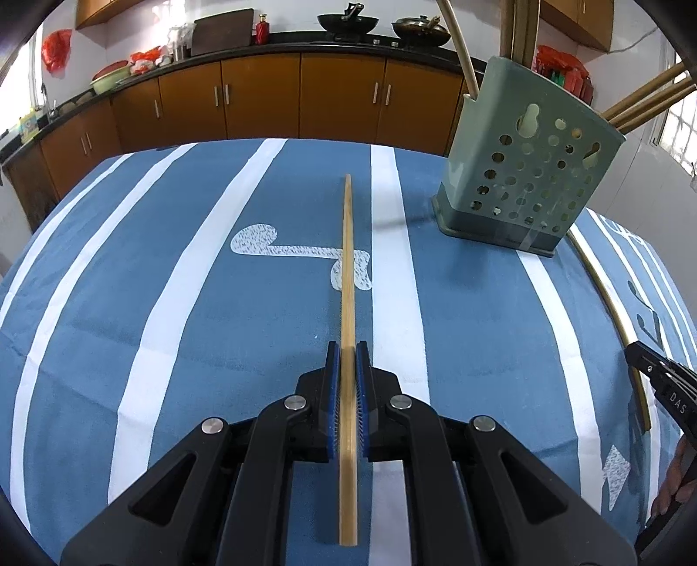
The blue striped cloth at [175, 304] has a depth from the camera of 5 inches.
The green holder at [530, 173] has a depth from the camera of 6 inches.
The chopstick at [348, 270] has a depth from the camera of 6 inches.
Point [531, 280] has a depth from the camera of 7 inches.
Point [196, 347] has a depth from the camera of 5 inches.
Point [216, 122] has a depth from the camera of 41 inches.
